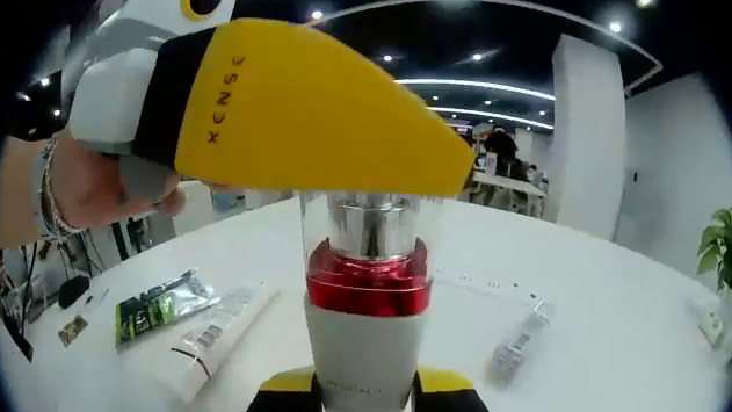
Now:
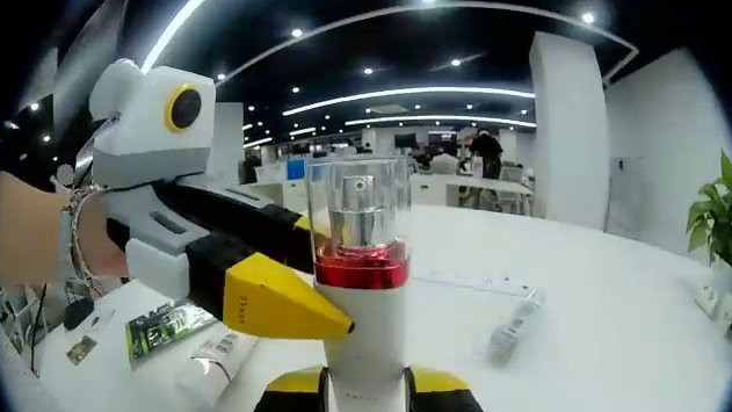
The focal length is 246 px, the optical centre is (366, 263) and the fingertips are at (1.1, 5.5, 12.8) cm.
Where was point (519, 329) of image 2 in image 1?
[524, 345]
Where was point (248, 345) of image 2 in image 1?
[232, 338]
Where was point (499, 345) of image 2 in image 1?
[502, 362]
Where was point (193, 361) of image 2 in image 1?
[173, 353]
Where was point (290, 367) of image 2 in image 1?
[282, 367]
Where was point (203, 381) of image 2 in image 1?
[181, 377]
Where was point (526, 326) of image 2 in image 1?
[531, 341]
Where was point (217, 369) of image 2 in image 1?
[196, 365]
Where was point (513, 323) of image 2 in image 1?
[518, 338]
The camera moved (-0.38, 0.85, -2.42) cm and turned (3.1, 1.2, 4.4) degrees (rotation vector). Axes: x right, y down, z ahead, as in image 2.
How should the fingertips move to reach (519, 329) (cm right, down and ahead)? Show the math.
In image 1: (524, 345)
Lens distortion: too large to triangulate
Depth by eye: about 18.8 cm
Right of the camera: about 13.9 cm
Down from the camera: about 6.0 cm
From the fingertips = (right, down, depth) - fingertips = (13.9, 6.0, 18.8) - (1.1, 5.5, 12.8) = (12.8, 0.5, 6.0) cm
Between the fingers? no
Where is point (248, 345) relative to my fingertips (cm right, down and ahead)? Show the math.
In image 1: (232, 338)
Lens distortion: too large to triangulate
Depth by eye: about 20.7 cm
Right of the camera: about -11.3 cm
Down from the camera: about 7.9 cm
From the fingertips = (right, down, depth) - fingertips = (-11.3, 7.9, 20.7) - (1.1, 5.5, 12.8) = (-12.4, 2.4, 7.9) cm
Between the fingers? no
